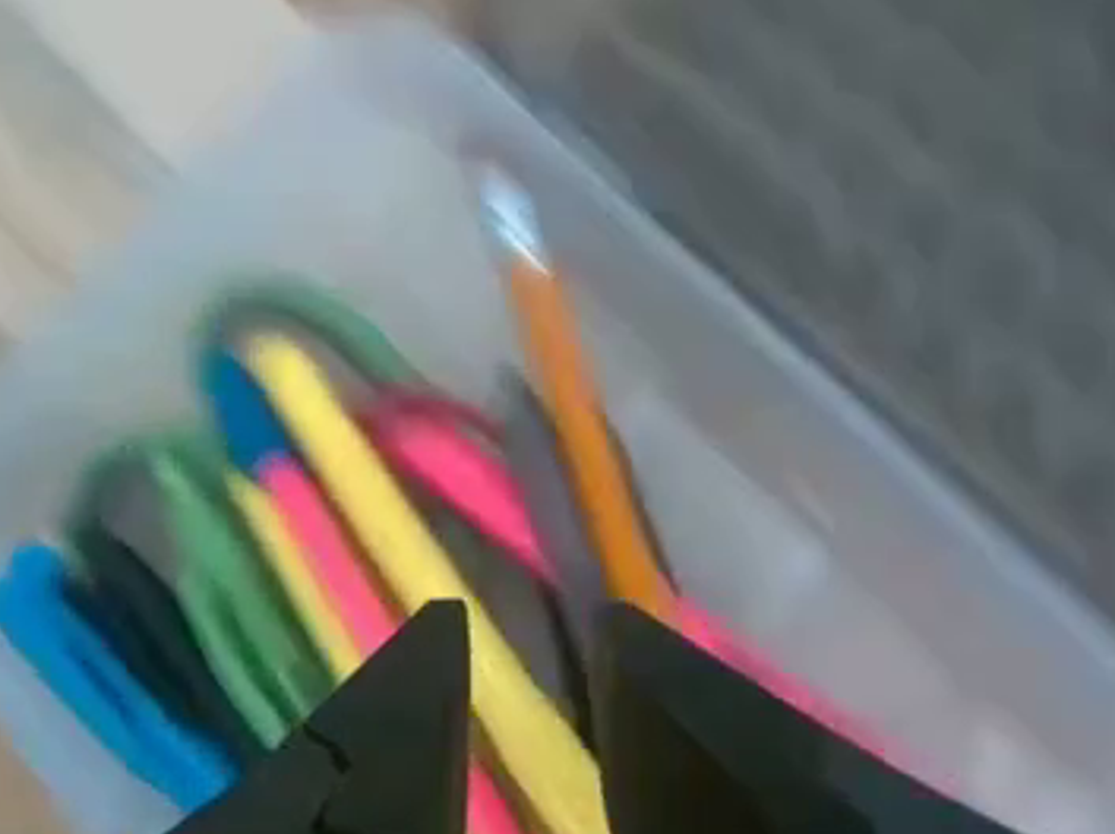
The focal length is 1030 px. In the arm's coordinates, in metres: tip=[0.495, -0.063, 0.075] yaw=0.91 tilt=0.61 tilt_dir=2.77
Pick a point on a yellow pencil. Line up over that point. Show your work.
Yellow pencil: at (538, 747)
Spot straight below the gripper: (573, 659)
Offset right in the picture ≈ -0.005 m
Offset up in the picture ≈ -0.014 m
Picture right, in the arm's axes = (cos(yaw), sin(yaw)) = (cos(0.91), sin(0.91)) = (0.614, 0.790)
Picture up, in the arm's axes = (-sin(yaw), cos(yaw)) = (-0.790, 0.614)
Move = offset right * picture right + offset up * picture up = -0.005 * (0.614, 0.790) + (-0.014) * (-0.790, 0.614) = (0.008, -0.013) m
Target = tip + move = (0.495, -0.063) + (0.008, -0.013) = (0.503, -0.076) m
Length of the move = sqrt(0.008^2 + (-0.013)^2) = 0.015 m
Lined up to begin with (within 0.02 m)? 0.015 < 0.02, so yes
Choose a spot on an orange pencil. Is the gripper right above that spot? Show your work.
Orange pencil: at (566, 383)
Spot straight below the gripper: (573, 659)
Offset right in the picture ≈ 0.000 m
Offset up in the picture ≈ 0.048 m
Picture right, in the arm's axes = (cos(yaw), sin(yaw)) = (cos(0.91), sin(0.91)) = (0.614, 0.790)
Picture up, in the arm's axes = (-sin(yaw), cos(yaw)) = (-0.790, 0.614)
Move = offset right * picture right + offset up * picture up = 0.000 * (0.614, 0.790) + 0.048 * (-0.790, 0.614) = (-0.038, 0.029) m
Target = tip + move = (0.495, -0.063) + (-0.038, 0.029) = (0.457, -0.034) m
Length of the move = sqrt((-0.038)^2 + 0.029^2) = 0.048 m
Lined up (within 0.02 m)? 0.048 >= 0.02, so no
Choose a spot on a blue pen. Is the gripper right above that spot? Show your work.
Blue pen: at (172, 759)
Spot straight below the gripper: (573, 659)
Offset right in the picture ≈ -0.069 m
Offset up in the picture ≈ -0.018 m
Picture right, in the arm's axes = (cos(yaw), sin(yaw)) = (cos(0.91), sin(0.91)) = (0.614, 0.790)
Picture up, in the arm's axes = (-sin(yaw), cos(yaw)) = (-0.790, 0.614)
Move = offset right * picture right + offset up * picture up = -0.069 * (0.614, 0.790) + (-0.018) * (-0.790, 0.614) = (-0.028, -0.066) m
Target = tip + move = (0.495, -0.063) + (-0.028, -0.066) = (0.467, -0.129) m
Length of the move = sqrt((-0.028)^2 + (-0.066)^2) = 0.072 m
Lined up (within 0.02 m)? 0.072 >= 0.02, so no
